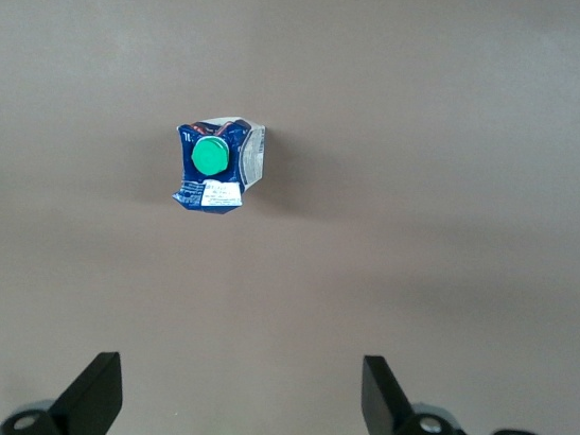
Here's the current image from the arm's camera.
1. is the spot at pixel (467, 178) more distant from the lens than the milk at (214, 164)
Yes.
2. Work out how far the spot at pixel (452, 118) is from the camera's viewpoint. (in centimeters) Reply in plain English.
The spot at pixel (452, 118) sits about 53.4 cm away.
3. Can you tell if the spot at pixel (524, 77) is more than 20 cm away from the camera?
Yes.
